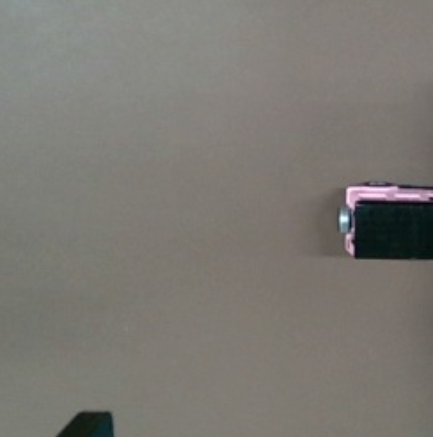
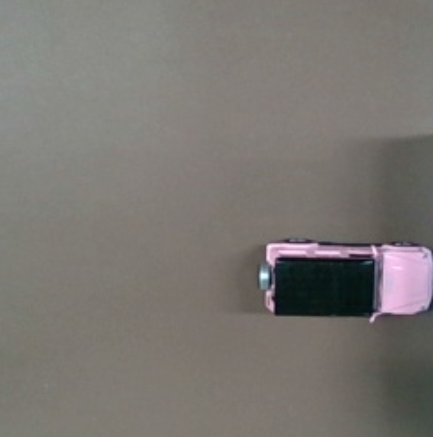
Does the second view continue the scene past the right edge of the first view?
yes
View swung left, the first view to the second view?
no
